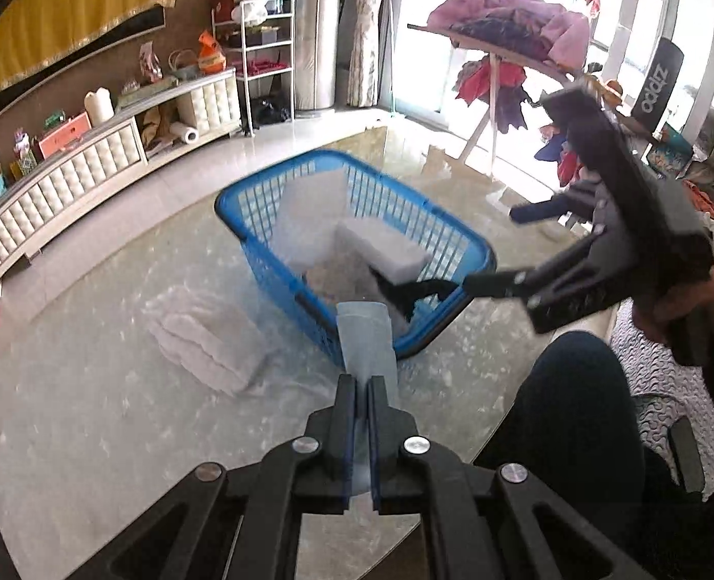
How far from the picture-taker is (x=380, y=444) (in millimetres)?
81

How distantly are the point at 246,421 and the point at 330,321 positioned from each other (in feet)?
0.504

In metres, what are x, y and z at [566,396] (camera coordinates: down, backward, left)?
(0.106, -0.254, -0.212)

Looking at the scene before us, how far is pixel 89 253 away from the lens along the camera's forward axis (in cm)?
90.6

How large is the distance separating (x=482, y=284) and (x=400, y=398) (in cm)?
16.7

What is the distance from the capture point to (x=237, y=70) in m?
1.217

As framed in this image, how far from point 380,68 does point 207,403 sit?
205.0cm

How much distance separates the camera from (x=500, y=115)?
0.744 metres

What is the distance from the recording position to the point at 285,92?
154.5 centimetres

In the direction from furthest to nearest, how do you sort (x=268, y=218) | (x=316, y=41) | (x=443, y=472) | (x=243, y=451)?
(x=316, y=41) > (x=268, y=218) > (x=243, y=451) > (x=443, y=472)

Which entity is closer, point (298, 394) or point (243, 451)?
point (243, 451)

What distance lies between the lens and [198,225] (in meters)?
0.441

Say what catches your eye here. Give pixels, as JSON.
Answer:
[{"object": "table", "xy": [73, 419]}]

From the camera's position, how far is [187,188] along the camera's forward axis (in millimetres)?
1181

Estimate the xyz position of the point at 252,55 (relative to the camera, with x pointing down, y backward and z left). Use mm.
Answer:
(-1231, -1238, 541)

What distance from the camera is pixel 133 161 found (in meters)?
1.099

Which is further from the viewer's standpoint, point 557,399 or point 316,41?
point 316,41

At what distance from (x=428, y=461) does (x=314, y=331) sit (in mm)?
224
